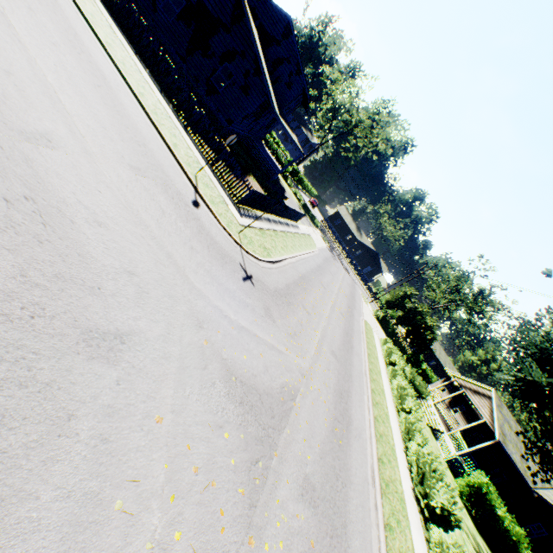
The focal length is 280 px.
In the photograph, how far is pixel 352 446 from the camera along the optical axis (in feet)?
32.0

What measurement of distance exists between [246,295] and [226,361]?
3.21 metres

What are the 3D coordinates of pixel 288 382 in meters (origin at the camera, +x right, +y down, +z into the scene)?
(0.36, 3.24, 8.47)

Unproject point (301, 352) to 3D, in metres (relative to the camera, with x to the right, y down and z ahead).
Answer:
(0.98, 2.95, 10.66)

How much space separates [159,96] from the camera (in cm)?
1364

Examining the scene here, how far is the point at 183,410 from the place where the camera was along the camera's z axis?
4.81 m

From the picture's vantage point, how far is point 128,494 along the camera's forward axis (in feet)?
11.4

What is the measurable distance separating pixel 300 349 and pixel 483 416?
24.2 m

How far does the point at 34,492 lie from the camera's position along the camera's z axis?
9.21 feet

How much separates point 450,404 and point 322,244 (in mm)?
26286

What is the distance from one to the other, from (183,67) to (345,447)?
2454 cm

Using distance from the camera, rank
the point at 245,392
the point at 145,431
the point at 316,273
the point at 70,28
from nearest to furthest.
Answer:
the point at 145,431 → the point at 245,392 → the point at 70,28 → the point at 316,273

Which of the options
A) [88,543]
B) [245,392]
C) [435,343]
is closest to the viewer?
[88,543]

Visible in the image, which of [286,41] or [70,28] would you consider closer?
[70,28]

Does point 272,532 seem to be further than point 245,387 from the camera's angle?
No

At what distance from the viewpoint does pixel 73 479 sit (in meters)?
3.12

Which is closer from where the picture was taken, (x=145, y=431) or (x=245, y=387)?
(x=145, y=431)

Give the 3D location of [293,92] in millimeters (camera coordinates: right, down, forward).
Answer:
(1710, -18635, 28062)

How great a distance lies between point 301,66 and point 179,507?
108 ft

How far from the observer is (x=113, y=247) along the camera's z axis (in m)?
5.59

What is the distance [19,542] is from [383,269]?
78648 millimetres

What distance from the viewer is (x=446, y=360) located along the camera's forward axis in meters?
70.8

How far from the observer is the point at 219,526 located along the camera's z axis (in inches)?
166
